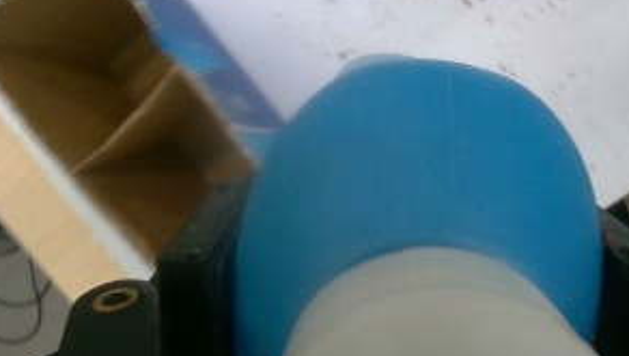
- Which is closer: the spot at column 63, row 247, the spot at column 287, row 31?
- The spot at column 287, row 31
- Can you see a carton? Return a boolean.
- True
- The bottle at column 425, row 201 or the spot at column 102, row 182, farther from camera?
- The spot at column 102, row 182
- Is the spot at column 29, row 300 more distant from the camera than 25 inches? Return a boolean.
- True
